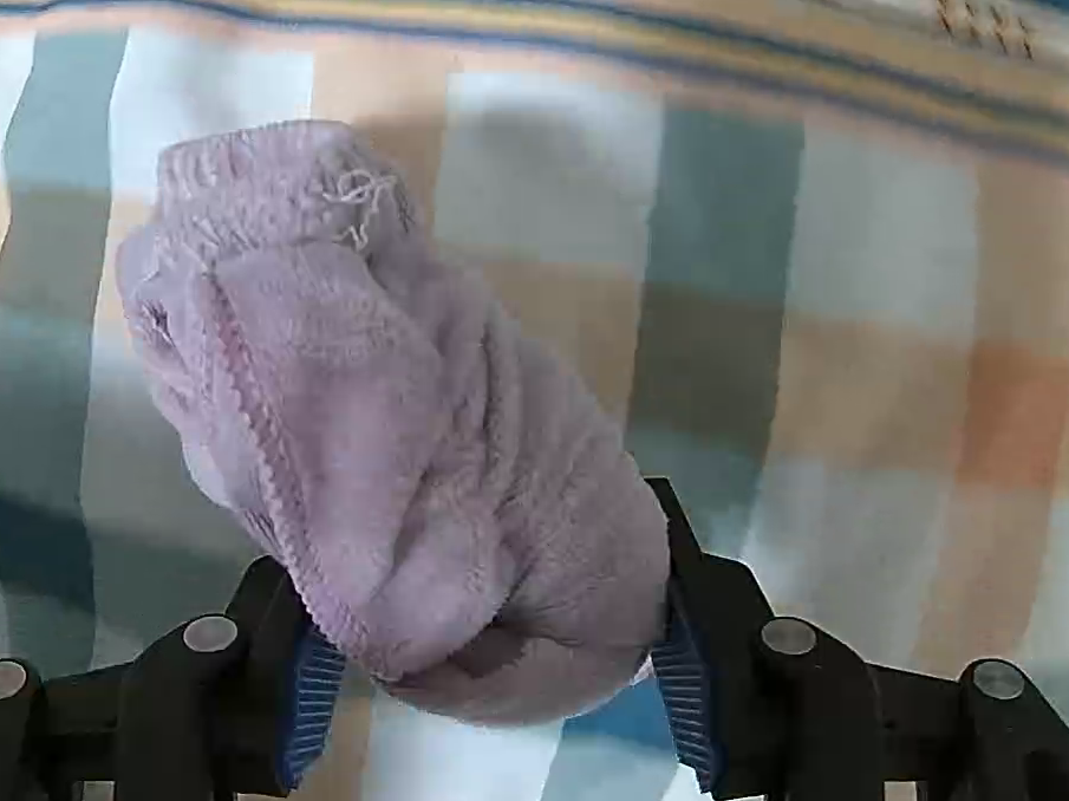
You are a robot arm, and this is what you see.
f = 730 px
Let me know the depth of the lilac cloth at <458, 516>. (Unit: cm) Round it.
8cm

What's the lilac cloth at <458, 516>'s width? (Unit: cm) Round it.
4cm

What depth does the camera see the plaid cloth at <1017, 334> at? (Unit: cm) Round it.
13cm

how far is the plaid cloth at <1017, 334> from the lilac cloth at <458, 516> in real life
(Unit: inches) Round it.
5in

